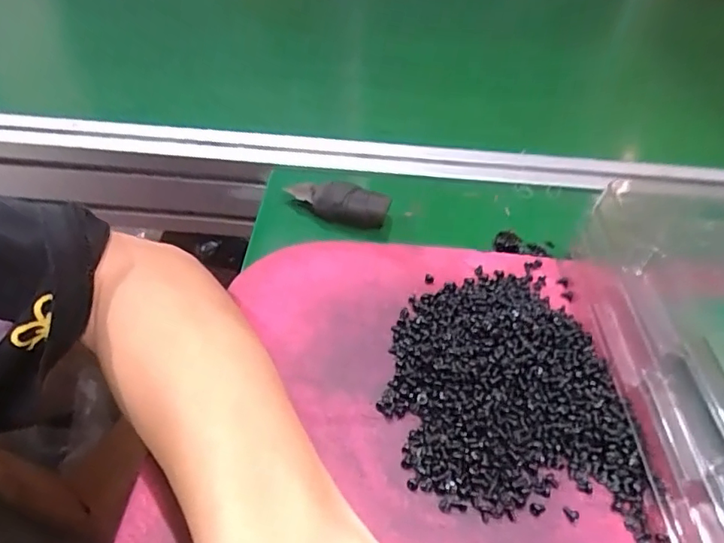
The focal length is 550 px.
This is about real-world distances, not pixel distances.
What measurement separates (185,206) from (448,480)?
13.04 inches

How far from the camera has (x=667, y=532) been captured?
0.236 m

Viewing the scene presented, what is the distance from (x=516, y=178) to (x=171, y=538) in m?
0.334

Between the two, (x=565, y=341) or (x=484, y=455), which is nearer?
(x=484, y=455)

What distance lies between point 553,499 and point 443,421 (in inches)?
2.19

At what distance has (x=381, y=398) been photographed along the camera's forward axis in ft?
0.886

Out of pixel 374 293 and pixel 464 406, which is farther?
pixel 374 293

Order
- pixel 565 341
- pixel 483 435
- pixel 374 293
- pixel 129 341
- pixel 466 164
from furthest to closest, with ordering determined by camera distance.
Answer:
pixel 466 164 → pixel 374 293 → pixel 565 341 → pixel 483 435 → pixel 129 341

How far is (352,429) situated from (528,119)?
1.005 meters

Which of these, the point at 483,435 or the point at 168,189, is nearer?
the point at 483,435

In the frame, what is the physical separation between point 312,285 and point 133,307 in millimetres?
110

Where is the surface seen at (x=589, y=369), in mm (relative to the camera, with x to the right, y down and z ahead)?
(113, 49, 280)

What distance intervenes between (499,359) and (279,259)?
145 millimetres

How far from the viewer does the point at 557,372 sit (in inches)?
10.93

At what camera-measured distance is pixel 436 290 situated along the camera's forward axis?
324 millimetres

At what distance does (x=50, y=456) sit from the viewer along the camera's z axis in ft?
2.494

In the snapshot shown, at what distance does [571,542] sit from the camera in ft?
0.762

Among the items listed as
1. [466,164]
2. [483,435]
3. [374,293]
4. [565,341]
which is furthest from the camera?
[466,164]

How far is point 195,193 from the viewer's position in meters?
0.457

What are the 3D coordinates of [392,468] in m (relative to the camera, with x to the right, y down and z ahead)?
(0.013, 0.088, 0.247)

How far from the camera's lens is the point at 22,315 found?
233mm

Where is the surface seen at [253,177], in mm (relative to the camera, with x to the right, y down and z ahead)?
(-86, -75, 433)

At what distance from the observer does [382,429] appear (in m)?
0.261
